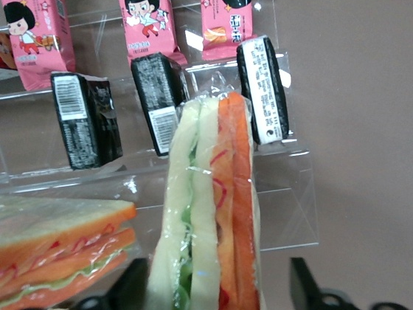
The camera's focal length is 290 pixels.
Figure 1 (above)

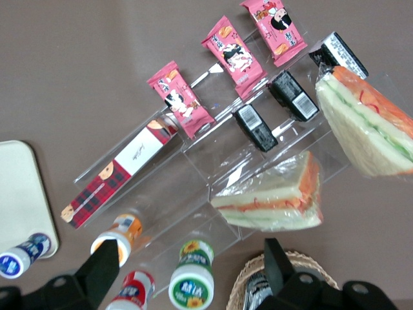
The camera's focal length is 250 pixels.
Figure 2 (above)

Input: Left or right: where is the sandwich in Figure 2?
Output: right
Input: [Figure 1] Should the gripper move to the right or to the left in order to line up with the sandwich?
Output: left
